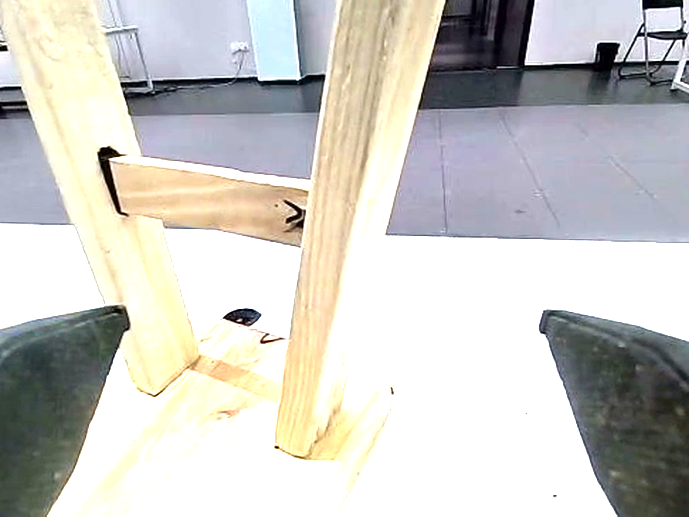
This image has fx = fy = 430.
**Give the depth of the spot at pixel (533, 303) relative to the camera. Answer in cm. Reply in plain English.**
The range from the camera to the spot at pixel (533, 303) is 31.1cm.

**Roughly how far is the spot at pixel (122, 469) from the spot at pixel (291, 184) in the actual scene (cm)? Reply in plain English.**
The spot at pixel (291, 184) lies at a distance from the spot at pixel (122, 469) of about 14.7cm.

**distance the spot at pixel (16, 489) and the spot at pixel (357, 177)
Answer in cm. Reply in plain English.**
The spot at pixel (16, 489) and the spot at pixel (357, 177) sit about 10.3cm from each other.

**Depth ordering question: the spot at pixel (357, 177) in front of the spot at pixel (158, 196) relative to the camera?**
yes

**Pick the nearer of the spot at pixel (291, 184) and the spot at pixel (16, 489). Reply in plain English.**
From the camera's viewpoint, the closer of the spot at pixel (291, 184) and the spot at pixel (16, 489) is the spot at pixel (16, 489).

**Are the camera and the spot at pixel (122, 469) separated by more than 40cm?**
no

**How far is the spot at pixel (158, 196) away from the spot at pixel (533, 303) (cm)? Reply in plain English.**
The distance separating the spot at pixel (158, 196) and the spot at pixel (533, 303) is roughly 25.8cm.

